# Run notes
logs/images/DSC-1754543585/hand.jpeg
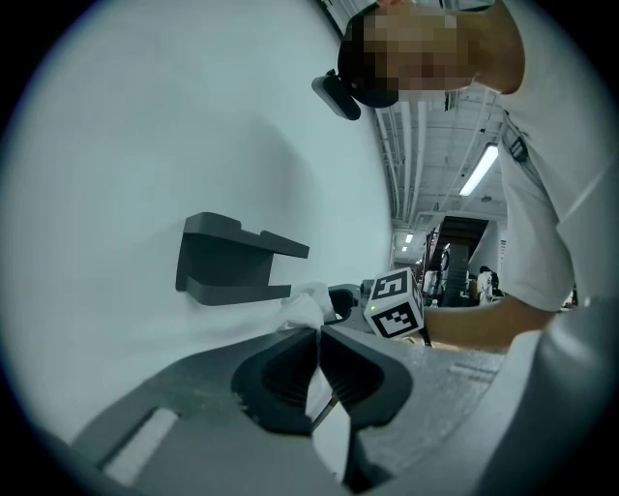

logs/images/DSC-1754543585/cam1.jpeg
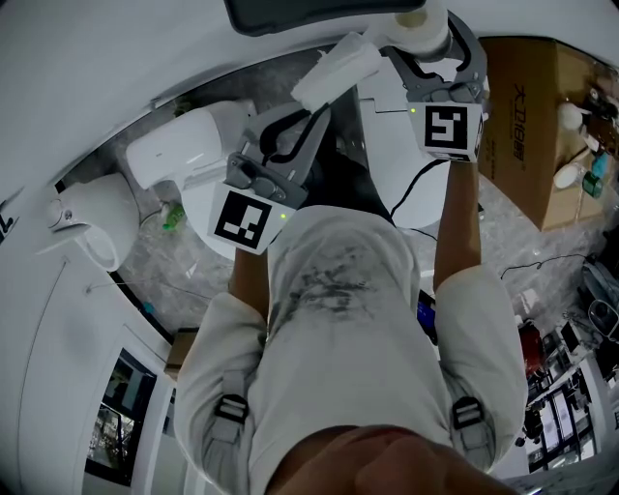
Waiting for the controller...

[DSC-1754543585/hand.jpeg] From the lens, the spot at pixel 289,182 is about 32.3 cm away.
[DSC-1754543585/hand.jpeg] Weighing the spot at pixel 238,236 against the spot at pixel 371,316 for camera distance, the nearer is the spot at pixel 238,236.
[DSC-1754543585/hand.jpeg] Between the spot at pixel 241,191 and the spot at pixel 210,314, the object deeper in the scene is the spot at pixel 241,191.
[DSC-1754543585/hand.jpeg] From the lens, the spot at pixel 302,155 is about 35.2 cm away.
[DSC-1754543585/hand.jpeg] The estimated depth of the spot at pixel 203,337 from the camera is 18.2 cm.
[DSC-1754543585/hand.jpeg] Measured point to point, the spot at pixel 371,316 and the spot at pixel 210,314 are 23.8 cm apart.
